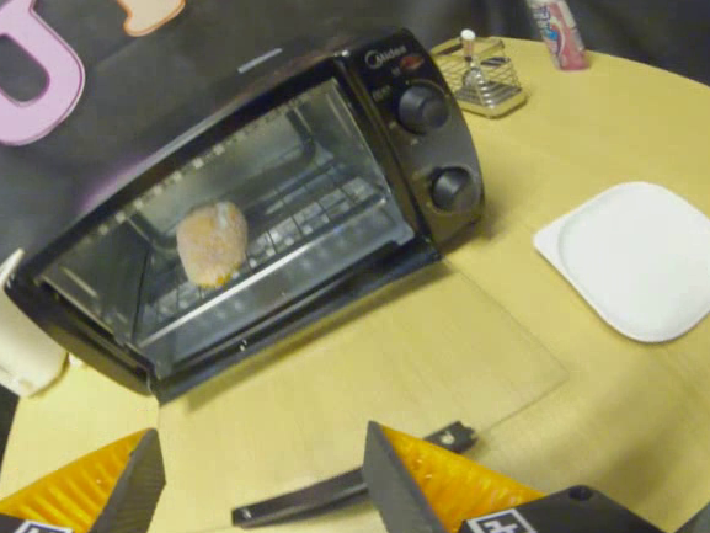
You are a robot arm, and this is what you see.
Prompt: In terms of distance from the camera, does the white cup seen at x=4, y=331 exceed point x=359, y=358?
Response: Yep.

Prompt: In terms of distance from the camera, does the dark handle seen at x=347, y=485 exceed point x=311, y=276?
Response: Nope.

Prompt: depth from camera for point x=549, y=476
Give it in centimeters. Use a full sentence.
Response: From where the picture was taken, point x=549, y=476 is about 17.5 centimeters away.

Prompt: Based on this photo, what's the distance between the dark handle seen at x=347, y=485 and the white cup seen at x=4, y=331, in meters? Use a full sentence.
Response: The estimated distance from the white cup seen at x=4, y=331 to the dark handle seen at x=347, y=485 is 0.477 meters.

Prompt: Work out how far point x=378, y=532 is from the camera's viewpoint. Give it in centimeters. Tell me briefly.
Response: Point x=378, y=532 sits 18.6 centimeters from the camera.

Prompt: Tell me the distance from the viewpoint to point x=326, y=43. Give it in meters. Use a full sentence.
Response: From where the picture was taken, point x=326, y=43 is about 0.250 meters away.

